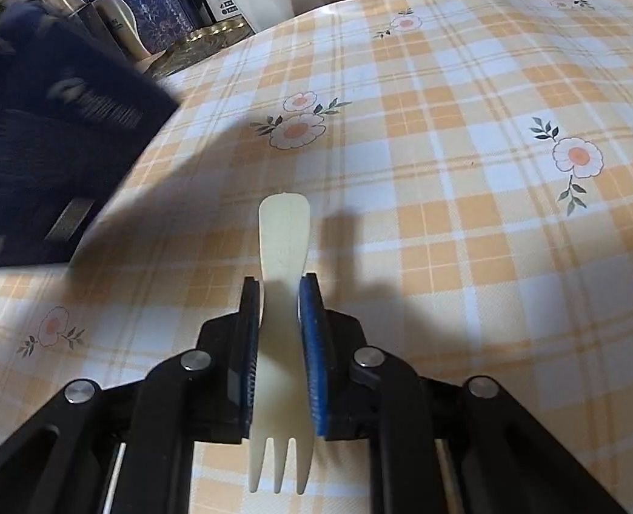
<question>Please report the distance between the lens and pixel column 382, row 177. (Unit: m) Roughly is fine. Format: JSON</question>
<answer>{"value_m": 0.19}</answer>
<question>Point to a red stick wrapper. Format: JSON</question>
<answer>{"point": null}</answer>
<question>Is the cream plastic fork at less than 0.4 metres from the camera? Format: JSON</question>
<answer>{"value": true}</answer>
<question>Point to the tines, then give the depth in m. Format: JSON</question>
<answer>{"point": [278, 467], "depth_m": 0.11}</answer>
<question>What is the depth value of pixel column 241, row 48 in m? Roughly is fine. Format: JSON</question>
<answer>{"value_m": 0.37}</answer>
